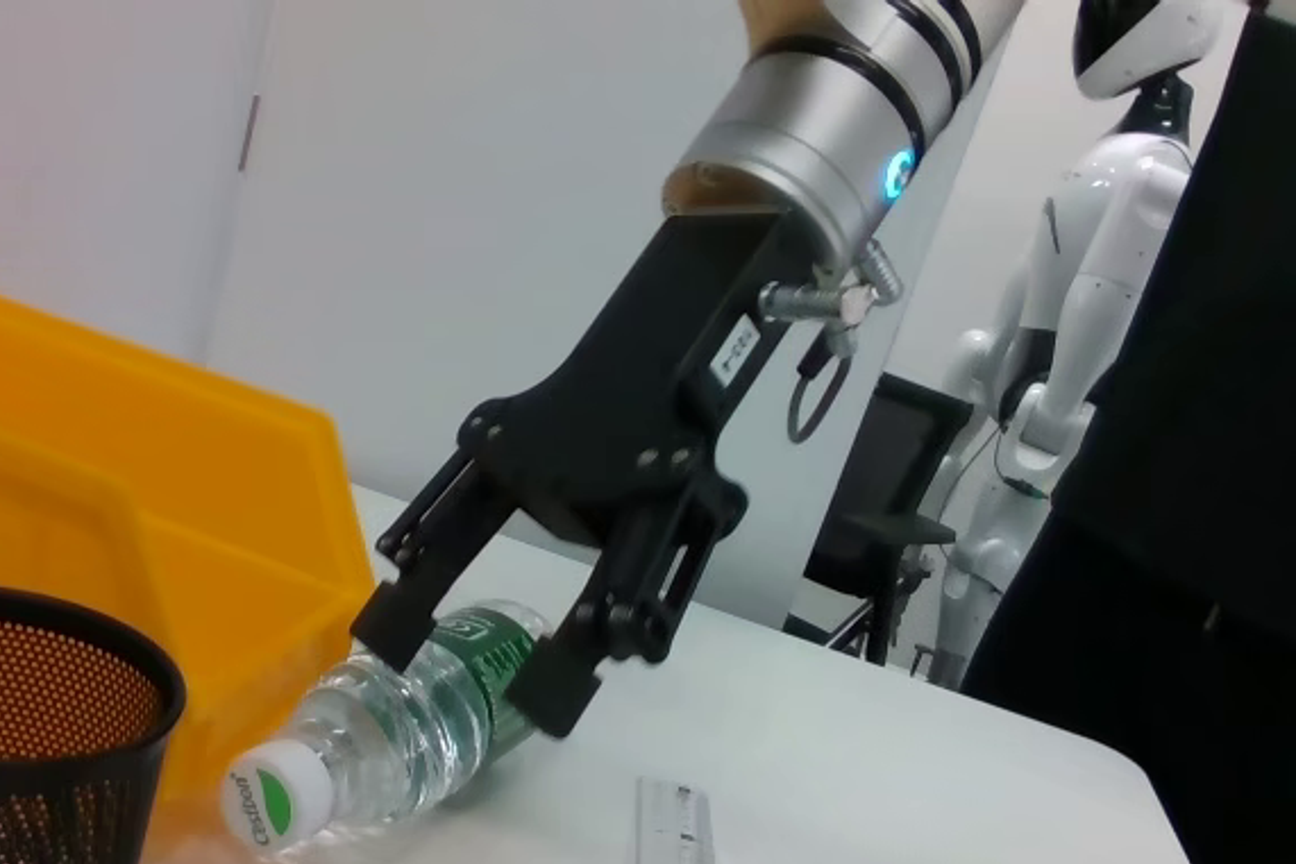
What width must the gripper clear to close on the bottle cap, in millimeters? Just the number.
33

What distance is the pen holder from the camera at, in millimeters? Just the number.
342

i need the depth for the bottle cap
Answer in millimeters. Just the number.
413

